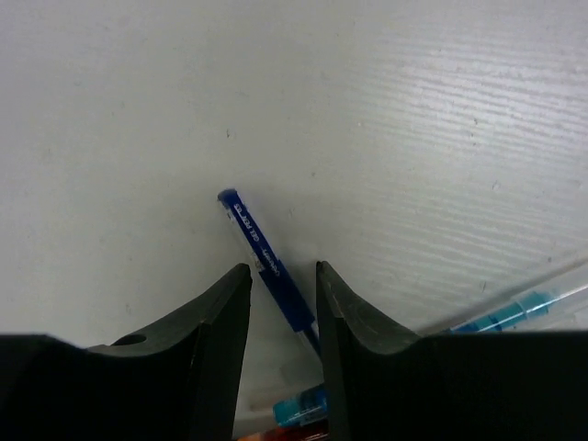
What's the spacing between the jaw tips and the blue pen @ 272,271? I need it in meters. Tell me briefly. Distance is 0.005m.
